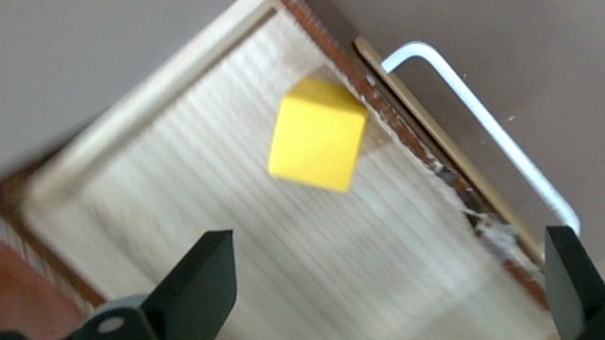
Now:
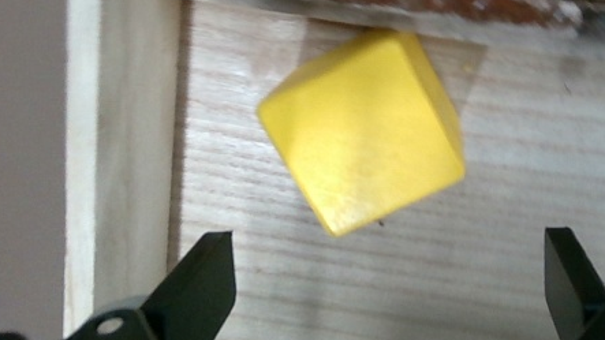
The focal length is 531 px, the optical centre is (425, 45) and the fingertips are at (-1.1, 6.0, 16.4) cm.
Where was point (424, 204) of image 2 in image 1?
[309, 187]
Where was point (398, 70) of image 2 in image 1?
[354, 128]
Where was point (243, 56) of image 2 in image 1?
[283, 50]
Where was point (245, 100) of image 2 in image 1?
[265, 71]
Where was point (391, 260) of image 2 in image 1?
[268, 200]
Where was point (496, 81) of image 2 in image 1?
[388, 156]
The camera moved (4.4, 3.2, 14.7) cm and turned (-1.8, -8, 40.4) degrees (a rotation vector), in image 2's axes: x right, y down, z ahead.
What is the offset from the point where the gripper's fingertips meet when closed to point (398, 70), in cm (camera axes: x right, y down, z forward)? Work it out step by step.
In image 1: (354, 128)
Lens distortion: small
Corrected for the turn = (354, 128) rotated by (1.8, 8, -40.4) degrees = (487, 113)
Parallax in x = 487 − 398 = 89 px
Pixels from centre = 487 − 425 = 62 px
Depth = (focal length × move right − pixels from centre × move ahead) ÷ parallax = (531 × 4.4 − 62 × 14.7) ÷ 89 = (2336.4 − 911.4) ÷ 89 = 1425 ÷ 89 = 16.0 cm
Right of the camera = (x − centre x) × depth ÷ focal length = (398 − 425) × 16.0 ÷ 531 = -0.8 cm
Down from the camera = (y − centre y) × depth ÷ focal length = (70 − 45) × 16.0 ÷ 531 = 0.8 cm
Offset = (right, down, depth) − fingertips = (-0.8, 0.8, 16.0) − (-1.1, 6.0, 16.4) = (0.3, -5.2, -0.4) cm
Between the fingers? no
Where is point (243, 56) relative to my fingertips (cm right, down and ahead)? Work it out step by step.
In image 1: (283, 50)
Lens distortion: small
Corrected for the turn = (283, 50) rotated by (1.8, 8, -40.4) degrees = (385, 98)
Parallax in x = 385 − 243 = 142 px
Pixels from centre = 385 − 425 = -40 px
Depth = (focal length × move right − pixels from centre × move ahead) ÷ parallax = (531 × 4.4 − (-40) × 14.7) ÷ 142 = (2336.4 − (-588)) ÷ 142 = 2924.4 ÷ 142 = 20.6 cm
Right of the camera = (x − centre x) × depth ÷ focal length = (243 − 425) × 20.6 ÷ 531 = -7.1 cm
Down from the camera = (y − centre y) × depth ÷ focal length = (56 − 45) × 20.6 ÷ 531 = 0.4 cm
Offset = (right, down, depth) − fingertips = (-7.1, 0.4, 20.6) − (-1.1, 6.0, 16.4) = (-6.0, -5.6, 4.2) cm
Between the fingers? no
